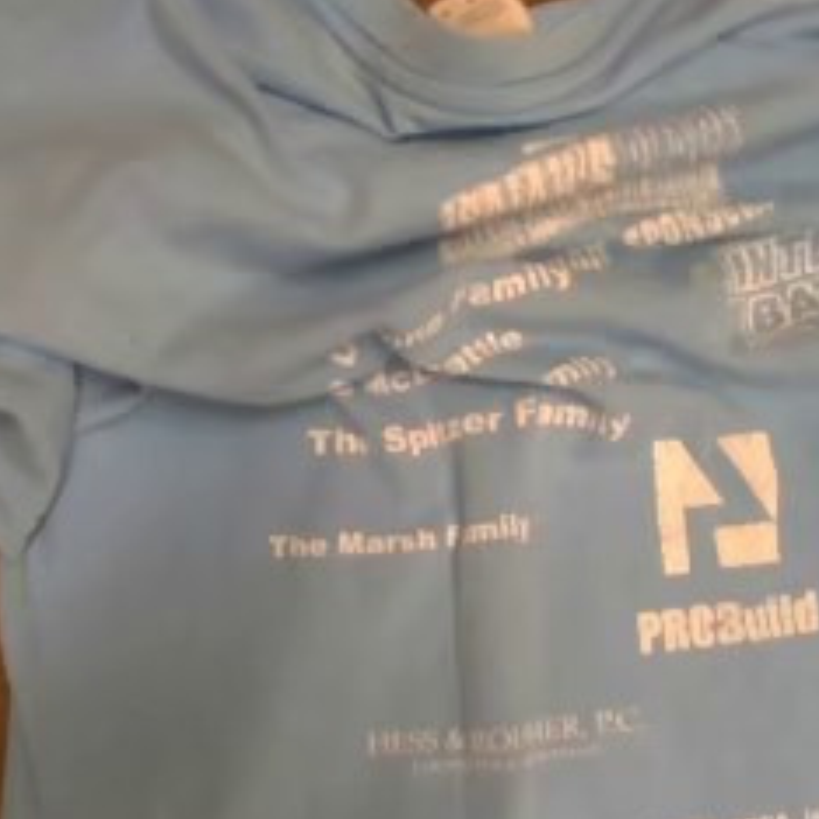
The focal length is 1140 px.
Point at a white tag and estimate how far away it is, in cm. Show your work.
Position in the image: (484, 8)
Endpoints: (432, 7), (526, 7)
Apparent span = 526 − 432 = 94 px
Real span ≈ 2.9 cm
Distance = focal length × real span ÷ apparent span = 1140 × 2.9 ÷ 94 = 35.2 cm
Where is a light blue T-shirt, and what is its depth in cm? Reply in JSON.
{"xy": [645, 425], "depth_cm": 35.1}
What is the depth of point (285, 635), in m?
0.35
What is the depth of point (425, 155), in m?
0.36
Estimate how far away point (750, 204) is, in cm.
35.4
